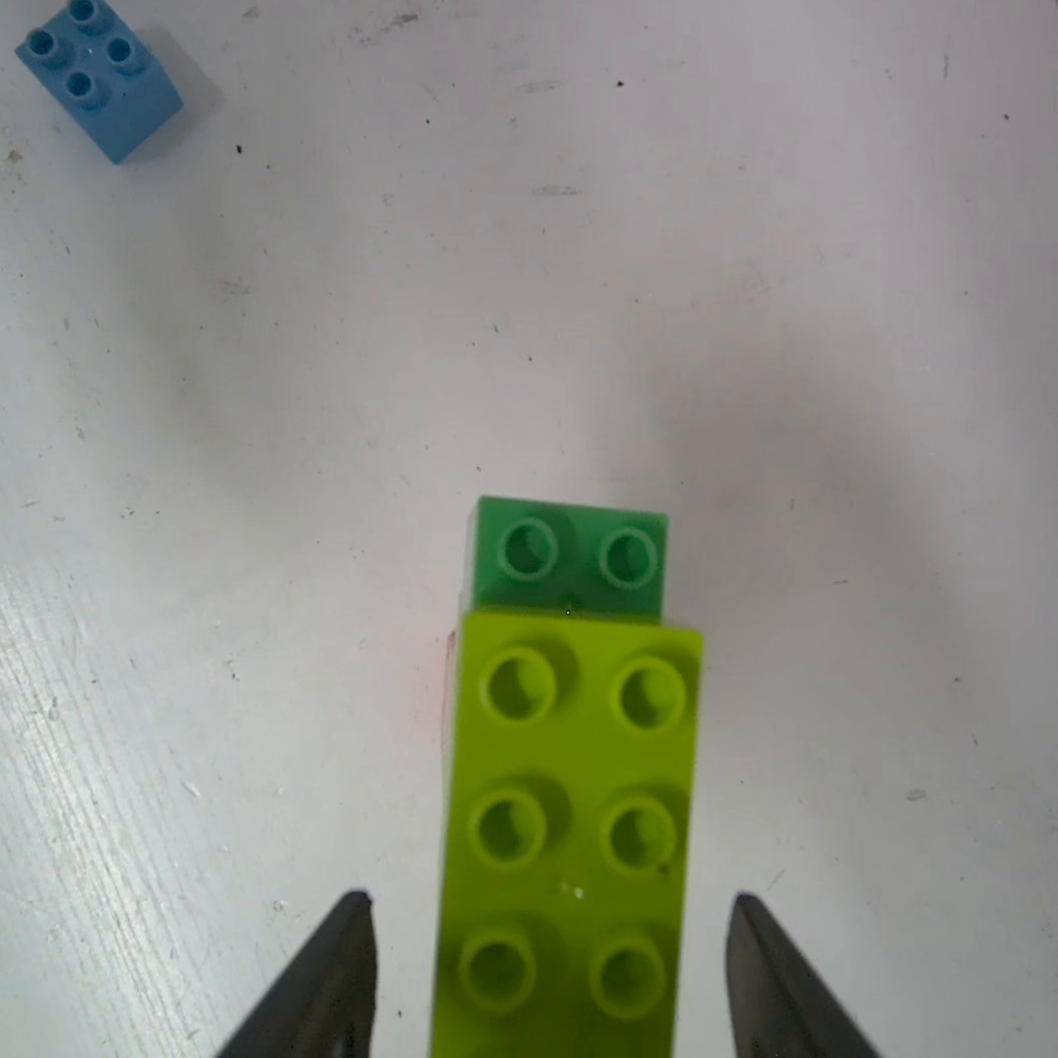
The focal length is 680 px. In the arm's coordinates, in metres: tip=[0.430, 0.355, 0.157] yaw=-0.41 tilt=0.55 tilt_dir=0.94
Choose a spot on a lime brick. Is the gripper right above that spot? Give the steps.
Lime brick: pixel (567, 849)
Going straight down, the gripper lands at: (541, 936)
Gap right in the picture ≈ 0.001 m
Gap up in the picture ≈ 0.015 m
Picture right, in the arm's axes = (cos(yaw), sin(yaw)) = (cos(-0.41), sin(-0.41)) = (0.917, -0.399)
Picture up, in the arm's axes = (-sin(yaw), cos(yaw)) = (0.399, 0.917)
Move = gap right × picture right + gap up × picture up = 0.001 × (0.917, -0.399) + 0.015 × (0.399, 0.917) = (0.007, 0.013) m
Goal = tip + move = (0.430, 0.355) + (0.007, 0.013) = (0.437, 0.368) m
Length of the move = √(0.007² + 0.013²) = 0.015 m
Lined up (within 0.02 m)? 0.015 < 0.02, so yes
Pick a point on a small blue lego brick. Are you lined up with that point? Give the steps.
Small blue lego brick: pixel (99, 75)
Going straight down, the gripper lands at: (541, 936)
Gap right in the picture ≈ -0.128 m
Gap up in the picture ≈ 0.199 m
Picture right, in the arm's axes = (cos(yaw), sin(yaw)) = (cos(-0.41), sin(-0.41)) = (0.917, -0.399)
Picture up, in the arm's axes = (-sin(yaw), cos(yaw)) = (0.399, 0.917)
Move = gap right × picture right + gap up × picture up = -0.128 × (0.917, -0.399) + 0.199 × (0.399, 0.917) = (-0.038, 0.234) m
Goal = tip + move = (0.430, 0.355) + (-0.038, 0.234) = (0.392, 0.589) m
Length of the move = √((-0.038)² + 0.234²) = 0.237 m
Lined up (within 0.02 m)? 0.237 ≥ 0.02, so no
